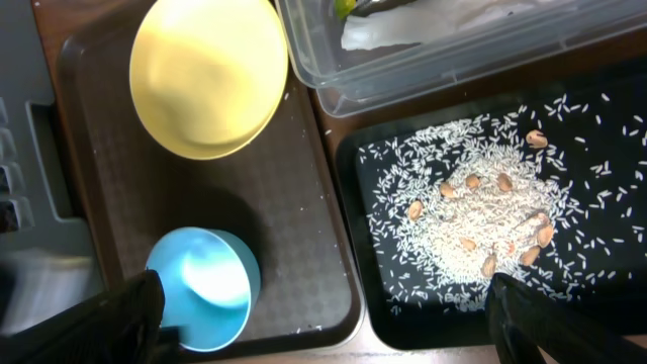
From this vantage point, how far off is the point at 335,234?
318 millimeters.

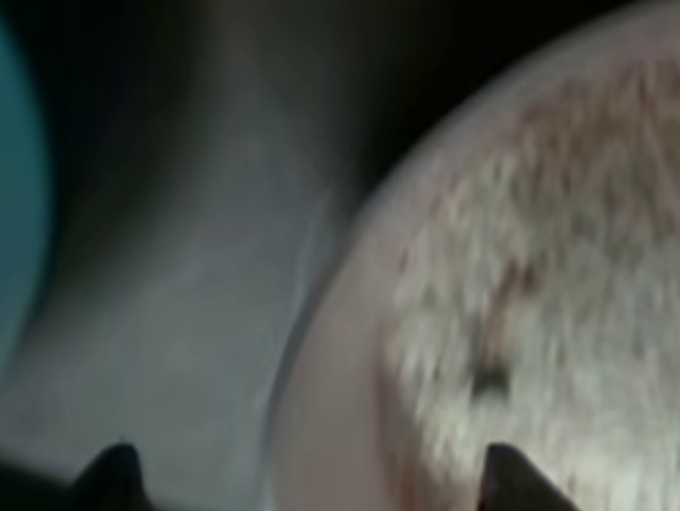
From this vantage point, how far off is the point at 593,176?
128 millimeters.

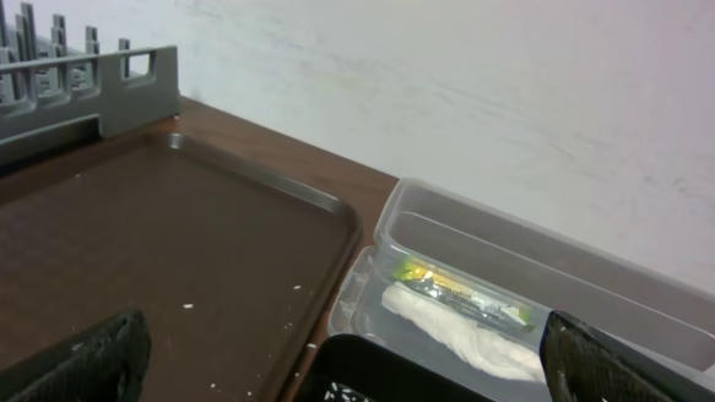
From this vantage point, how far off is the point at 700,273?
570 millimeters.

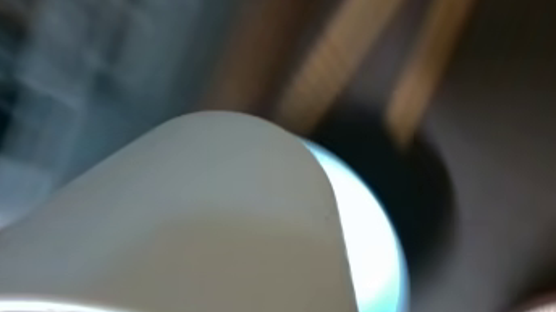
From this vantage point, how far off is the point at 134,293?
68 millimeters.

